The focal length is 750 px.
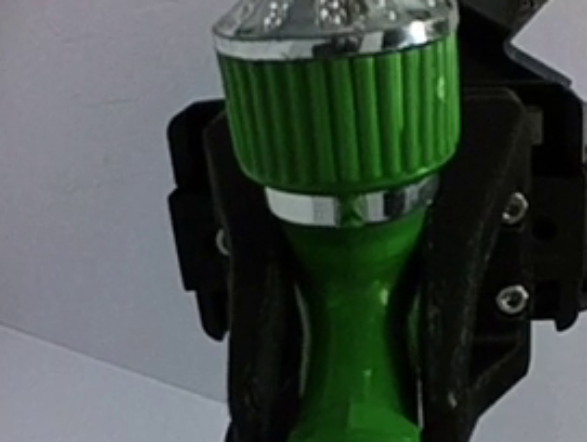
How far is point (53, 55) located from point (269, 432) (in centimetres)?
68.3

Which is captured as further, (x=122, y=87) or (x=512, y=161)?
(x=122, y=87)

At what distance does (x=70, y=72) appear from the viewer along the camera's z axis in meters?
0.721

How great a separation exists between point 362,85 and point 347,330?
0.036 m

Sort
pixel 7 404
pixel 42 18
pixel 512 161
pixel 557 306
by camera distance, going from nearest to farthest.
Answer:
pixel 512 161, pixel 557 306, pixel 42 18, pixel 7 404

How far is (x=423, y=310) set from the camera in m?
0.112

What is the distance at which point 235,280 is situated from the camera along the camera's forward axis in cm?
12.1

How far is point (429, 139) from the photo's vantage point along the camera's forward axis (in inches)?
4.29

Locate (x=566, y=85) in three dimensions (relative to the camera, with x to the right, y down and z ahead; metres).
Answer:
(0.064, -0.033, 0.167)

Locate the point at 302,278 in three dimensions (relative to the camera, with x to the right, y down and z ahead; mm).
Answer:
(1, 9, 118)

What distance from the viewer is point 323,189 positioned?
109 mm

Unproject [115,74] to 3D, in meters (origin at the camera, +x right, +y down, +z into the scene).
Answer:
(-0.175, -0.146, 0.718)

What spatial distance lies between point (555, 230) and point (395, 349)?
84mm

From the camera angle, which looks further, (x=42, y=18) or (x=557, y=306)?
(x=42, y=18)

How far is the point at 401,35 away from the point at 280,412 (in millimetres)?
56

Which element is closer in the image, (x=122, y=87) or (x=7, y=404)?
(x=122, y=87)

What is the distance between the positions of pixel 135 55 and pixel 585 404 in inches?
26.30

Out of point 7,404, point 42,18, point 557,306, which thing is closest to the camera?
point 557,306

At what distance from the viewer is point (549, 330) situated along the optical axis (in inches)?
31.83

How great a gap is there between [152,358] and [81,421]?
0.122m

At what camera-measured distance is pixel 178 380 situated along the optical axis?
942 millimetres

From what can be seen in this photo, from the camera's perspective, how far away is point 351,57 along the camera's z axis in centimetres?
9.9

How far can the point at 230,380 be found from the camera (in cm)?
11.0
